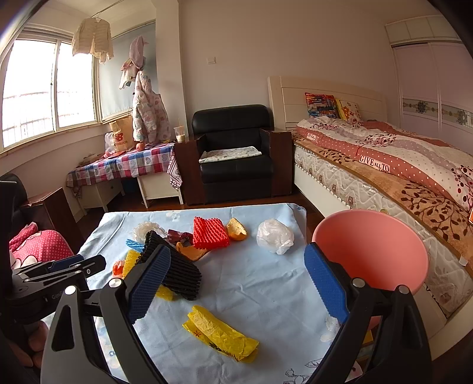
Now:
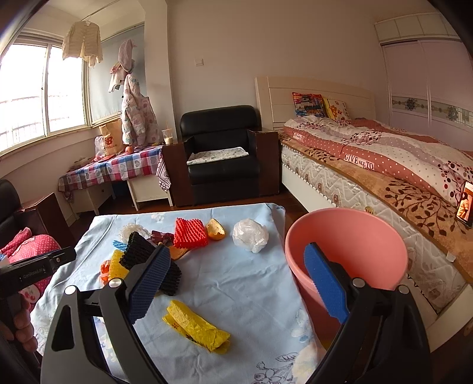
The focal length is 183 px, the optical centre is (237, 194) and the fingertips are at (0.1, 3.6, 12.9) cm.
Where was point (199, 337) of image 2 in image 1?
[226, 346]
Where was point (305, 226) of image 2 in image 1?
[329, 227]
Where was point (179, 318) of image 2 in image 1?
[202, 325]
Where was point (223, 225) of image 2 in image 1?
[244, 225]
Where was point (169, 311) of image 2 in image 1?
[190, 317]
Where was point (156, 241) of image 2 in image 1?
[174, 241]
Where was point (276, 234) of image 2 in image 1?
[300, 235]
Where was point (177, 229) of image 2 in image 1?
[196, 228]
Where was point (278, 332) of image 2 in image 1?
[307, 338]
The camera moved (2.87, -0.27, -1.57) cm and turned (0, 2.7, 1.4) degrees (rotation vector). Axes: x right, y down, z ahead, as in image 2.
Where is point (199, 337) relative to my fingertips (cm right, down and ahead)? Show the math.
Same point in image 1: (226, 346)
Lens distortion: too large to triangulate
Depth by eye ≈ 15.4 cm
Right of the camera ≈ -4.3 cm
Down from the camera ≈ 16.0 cm
From the fingertips = (right, down, depth) - fingertips = (-4.3, 16.0, 15.4) - (0.1, 3.6, 12.9) = (-4.4, 12.4, 2.5) cm
Would the fingertips close on that exact spot? no
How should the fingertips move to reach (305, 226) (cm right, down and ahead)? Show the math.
Same point in image 1: (329, 227)
Lens distortion: too large to triangulate
Depth by eye ≈ 33.2 cm
Right of the camera ≈ 13.2 cm
Down from the camera ≈ 6.1 cm
From the fingertips = (right, down, depth) - fingertips = (13.2, 6.1, 33.2) - (0.1, 3.6, 12.9) = (13.1, 2.5, 20.3) cm
Would the fingertips close on that exact spot? no
